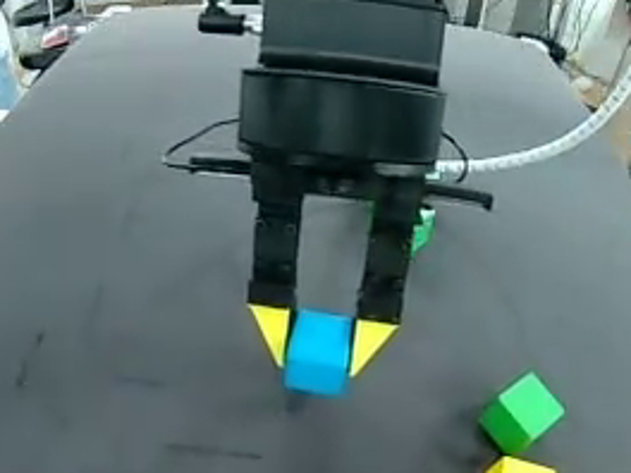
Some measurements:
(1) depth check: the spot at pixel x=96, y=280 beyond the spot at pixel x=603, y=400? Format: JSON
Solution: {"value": true}
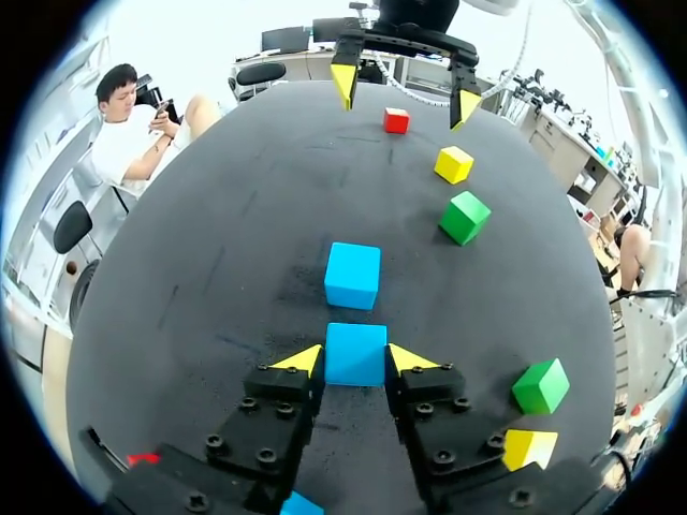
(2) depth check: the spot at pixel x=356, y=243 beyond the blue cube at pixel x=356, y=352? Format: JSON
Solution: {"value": true}
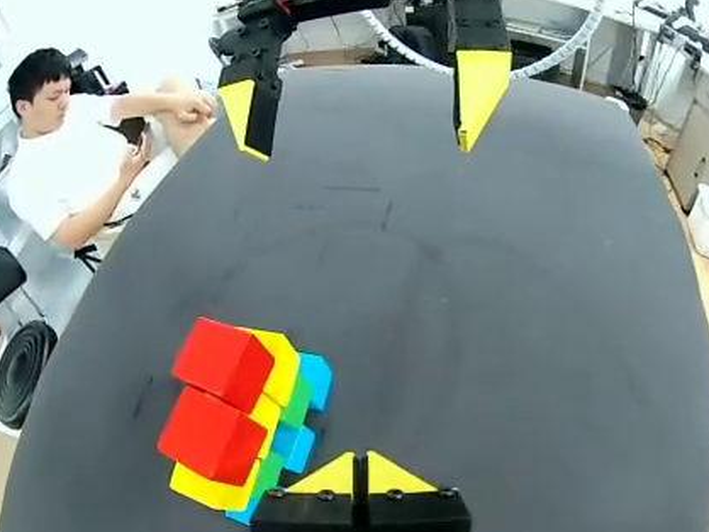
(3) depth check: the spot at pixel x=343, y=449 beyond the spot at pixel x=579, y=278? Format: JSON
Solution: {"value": false}
